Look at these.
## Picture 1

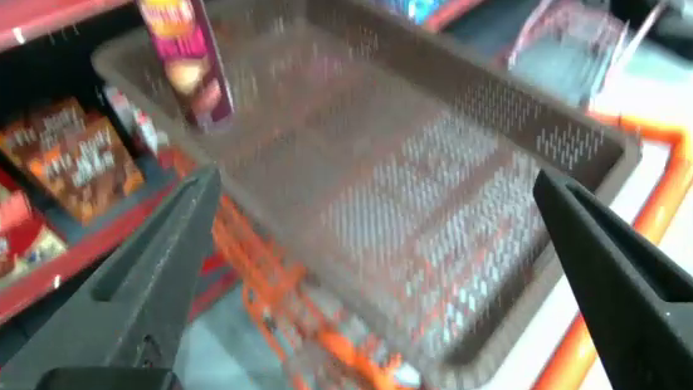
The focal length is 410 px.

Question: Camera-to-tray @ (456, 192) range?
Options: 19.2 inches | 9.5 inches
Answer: 19.2 inches

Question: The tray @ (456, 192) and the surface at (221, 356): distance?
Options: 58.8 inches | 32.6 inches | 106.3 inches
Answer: 32.6 inches

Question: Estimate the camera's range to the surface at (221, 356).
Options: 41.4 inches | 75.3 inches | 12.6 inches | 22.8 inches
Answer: 41.4 inches

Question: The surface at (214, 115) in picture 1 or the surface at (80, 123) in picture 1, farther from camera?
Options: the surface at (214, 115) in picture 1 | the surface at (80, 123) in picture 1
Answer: the surface at (80, 123) in picture 1

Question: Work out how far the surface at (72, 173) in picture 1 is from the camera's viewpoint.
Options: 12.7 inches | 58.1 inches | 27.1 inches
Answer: 27.1 inches

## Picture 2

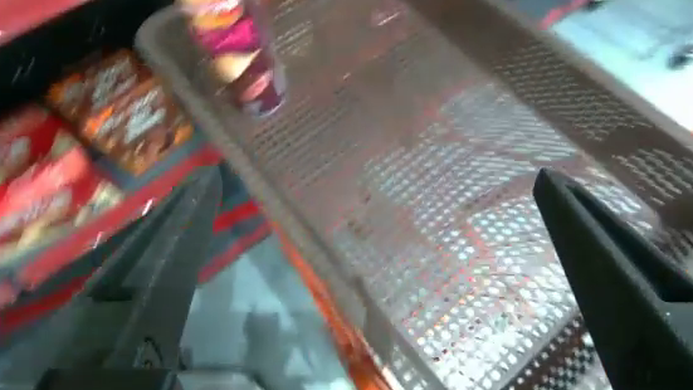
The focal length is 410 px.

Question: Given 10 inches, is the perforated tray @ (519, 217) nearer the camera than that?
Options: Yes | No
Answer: No

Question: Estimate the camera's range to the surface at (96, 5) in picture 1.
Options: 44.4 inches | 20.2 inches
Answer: 20.2 inches

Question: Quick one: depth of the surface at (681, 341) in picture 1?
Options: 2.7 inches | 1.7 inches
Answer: 2.7 inches

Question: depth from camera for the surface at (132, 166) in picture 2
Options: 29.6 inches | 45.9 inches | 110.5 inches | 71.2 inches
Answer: 29.6 inches

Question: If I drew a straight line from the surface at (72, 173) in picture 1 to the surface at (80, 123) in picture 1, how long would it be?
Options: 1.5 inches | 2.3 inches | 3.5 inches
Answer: 3.5 inches

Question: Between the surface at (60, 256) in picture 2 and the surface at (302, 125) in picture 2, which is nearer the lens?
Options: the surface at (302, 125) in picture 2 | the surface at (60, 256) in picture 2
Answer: the surface at (302, 125) in picture 2

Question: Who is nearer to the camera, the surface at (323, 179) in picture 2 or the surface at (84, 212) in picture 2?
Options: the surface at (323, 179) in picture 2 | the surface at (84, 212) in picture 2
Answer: the surface at (323, 179) in picture 2

